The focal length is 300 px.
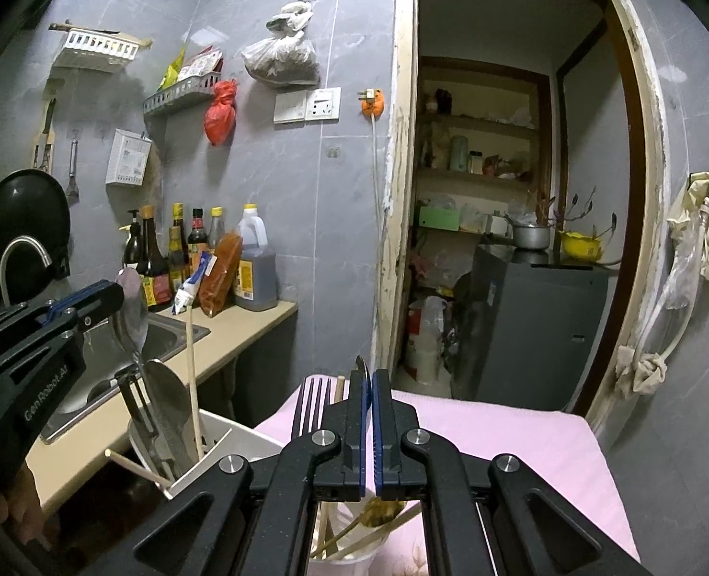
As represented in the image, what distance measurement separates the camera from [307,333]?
766 millimetres

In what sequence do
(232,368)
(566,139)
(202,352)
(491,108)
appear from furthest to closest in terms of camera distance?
(491,108)
(566,139)
(232,368)
(202,352)

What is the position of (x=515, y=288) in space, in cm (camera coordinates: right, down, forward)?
(55.8, -0.2, 91.7)

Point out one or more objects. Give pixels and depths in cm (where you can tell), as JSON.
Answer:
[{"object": "white holder", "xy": [227, 446], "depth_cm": 17.4}, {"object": "round white cup", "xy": [341, 567]}, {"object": "pink cloth", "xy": [504, 440], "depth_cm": 30.8}, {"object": "larger metal spoon", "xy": [167, 412], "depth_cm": 16.5}, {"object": "chopstick", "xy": [193, 378]}]

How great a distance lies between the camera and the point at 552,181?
145.0cm

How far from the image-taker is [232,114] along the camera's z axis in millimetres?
626

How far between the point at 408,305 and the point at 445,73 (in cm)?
159.4

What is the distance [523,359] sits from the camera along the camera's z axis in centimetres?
97.5

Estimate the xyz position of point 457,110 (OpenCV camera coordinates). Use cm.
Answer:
(67.7, -119.9, 162.8)

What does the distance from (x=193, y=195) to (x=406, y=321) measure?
4.064 feet

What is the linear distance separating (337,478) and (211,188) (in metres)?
0.85

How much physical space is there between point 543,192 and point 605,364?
128.3 centimetres

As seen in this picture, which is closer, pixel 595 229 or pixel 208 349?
pixel 208 349

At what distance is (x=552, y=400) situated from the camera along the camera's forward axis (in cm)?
99.3

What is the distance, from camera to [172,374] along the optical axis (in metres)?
0.17

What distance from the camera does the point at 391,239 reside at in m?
0.66

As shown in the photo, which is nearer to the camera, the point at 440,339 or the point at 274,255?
the point at 274,255

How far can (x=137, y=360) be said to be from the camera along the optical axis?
0.15 meters
